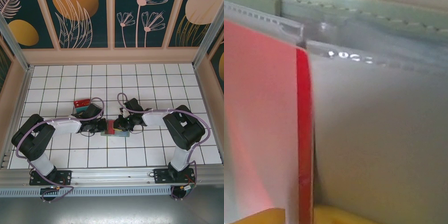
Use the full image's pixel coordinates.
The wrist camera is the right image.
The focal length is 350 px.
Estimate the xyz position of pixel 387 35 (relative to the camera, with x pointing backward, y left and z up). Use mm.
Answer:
(-66, -10, 14)

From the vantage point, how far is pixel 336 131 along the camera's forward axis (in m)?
0.080

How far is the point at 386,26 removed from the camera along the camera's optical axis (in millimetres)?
66

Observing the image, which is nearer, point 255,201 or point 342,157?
point 342,157

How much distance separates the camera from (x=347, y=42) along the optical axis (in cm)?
7.0

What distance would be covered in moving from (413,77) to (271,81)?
3.5cm

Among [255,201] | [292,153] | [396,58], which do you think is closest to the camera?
[396,58]

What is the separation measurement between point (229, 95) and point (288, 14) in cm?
3.5

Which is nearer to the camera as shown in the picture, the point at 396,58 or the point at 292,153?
the point at 396,58

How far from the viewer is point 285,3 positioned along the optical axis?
3.00 inches

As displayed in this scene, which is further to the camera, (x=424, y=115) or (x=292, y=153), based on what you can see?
(x=292, y=153)

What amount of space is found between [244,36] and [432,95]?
0.155ft

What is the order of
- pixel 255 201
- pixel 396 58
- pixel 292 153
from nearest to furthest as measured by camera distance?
pixel 396 58, pixel 292 153, pixel 255 201

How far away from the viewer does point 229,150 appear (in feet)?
0.363

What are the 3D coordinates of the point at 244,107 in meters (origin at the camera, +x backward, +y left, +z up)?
(-0.096, 0.025, 0.001)

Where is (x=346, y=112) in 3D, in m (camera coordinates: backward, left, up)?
(-0.076, -0.002, 0.000)

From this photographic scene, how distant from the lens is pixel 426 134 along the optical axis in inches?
2.72

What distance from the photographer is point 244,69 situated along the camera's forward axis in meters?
0.090

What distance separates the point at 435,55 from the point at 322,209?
0.046 m

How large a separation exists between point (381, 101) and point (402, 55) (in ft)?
0.034

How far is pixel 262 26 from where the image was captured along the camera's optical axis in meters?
0.080

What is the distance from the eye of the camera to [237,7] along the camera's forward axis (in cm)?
8.3

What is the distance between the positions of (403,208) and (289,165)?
3.1cm
